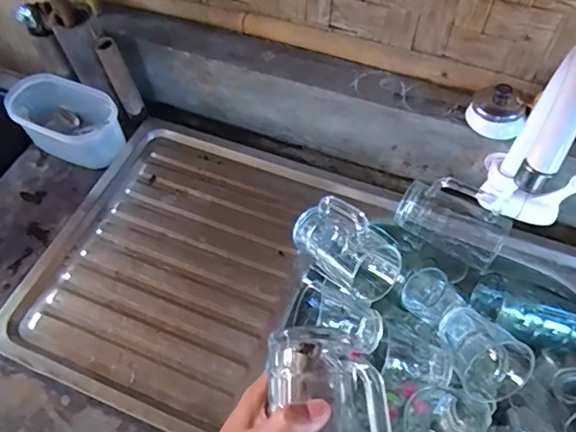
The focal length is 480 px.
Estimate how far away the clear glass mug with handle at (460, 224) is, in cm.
62.8
